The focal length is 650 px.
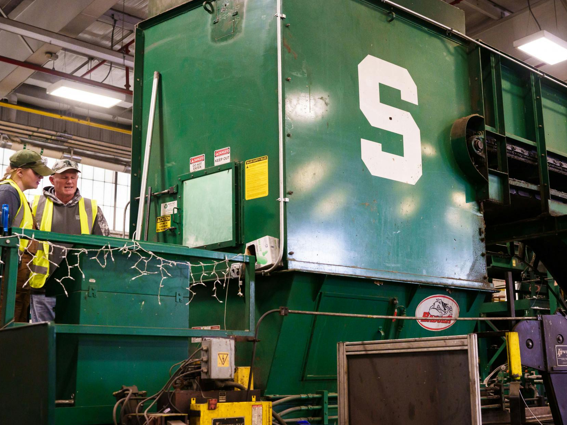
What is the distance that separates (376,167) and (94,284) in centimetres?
236

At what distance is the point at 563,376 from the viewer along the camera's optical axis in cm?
428

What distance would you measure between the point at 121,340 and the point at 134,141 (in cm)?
240

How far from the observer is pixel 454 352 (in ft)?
10.9

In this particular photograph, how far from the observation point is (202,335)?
3600 mm

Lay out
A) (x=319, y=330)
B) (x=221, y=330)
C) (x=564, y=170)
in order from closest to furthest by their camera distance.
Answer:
(x=221, y=330), (x=319, y=330), (x=564, y=170)

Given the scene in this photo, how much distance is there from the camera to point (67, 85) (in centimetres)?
1047

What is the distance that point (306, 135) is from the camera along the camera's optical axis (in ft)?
14.8

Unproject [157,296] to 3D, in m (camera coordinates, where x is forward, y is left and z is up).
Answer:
(3.71, 0.72, -0.48)

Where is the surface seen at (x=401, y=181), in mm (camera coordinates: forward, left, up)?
(5096, -927, 244)

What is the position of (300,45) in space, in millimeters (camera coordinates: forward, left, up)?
(4626, -123, 1192)

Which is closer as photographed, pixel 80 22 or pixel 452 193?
pixel 452 193

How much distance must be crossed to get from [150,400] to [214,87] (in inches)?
96.3

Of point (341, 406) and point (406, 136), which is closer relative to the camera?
point (341, 406)

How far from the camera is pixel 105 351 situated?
3.42 m

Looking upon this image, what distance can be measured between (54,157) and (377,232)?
10.2m

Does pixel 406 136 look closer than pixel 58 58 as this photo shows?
Yes

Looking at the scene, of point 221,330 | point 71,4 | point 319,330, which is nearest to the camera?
point 221,330

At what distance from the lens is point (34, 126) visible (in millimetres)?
14075

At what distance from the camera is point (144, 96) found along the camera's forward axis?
5.53 m

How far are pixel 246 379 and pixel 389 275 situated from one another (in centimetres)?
140

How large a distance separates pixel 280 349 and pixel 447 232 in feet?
6.37

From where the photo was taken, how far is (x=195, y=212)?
4.88 m
